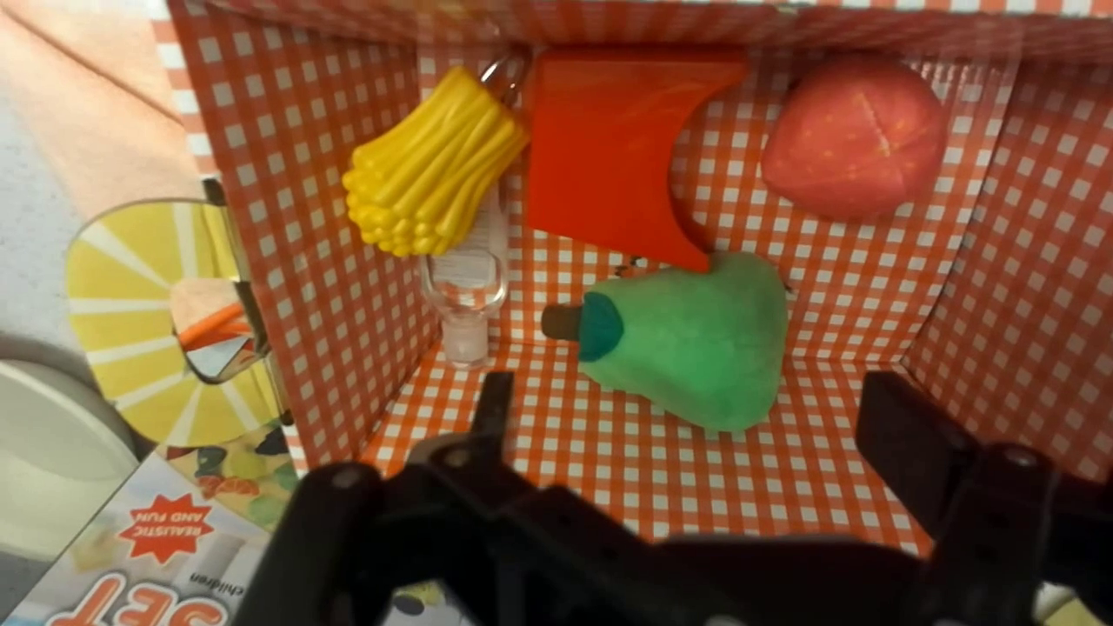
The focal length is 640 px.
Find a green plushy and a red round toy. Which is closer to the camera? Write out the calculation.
Green plushy: at (682, 329), depth ≈ 22.6 cm
Red round toy: at (852, 157), depth ≈ 19.0 cm
Compare the depths: 19.0 < 22.6
Closer: red round toy
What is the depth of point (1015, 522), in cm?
9.0
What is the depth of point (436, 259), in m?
0.261
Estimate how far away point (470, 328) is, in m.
0.273
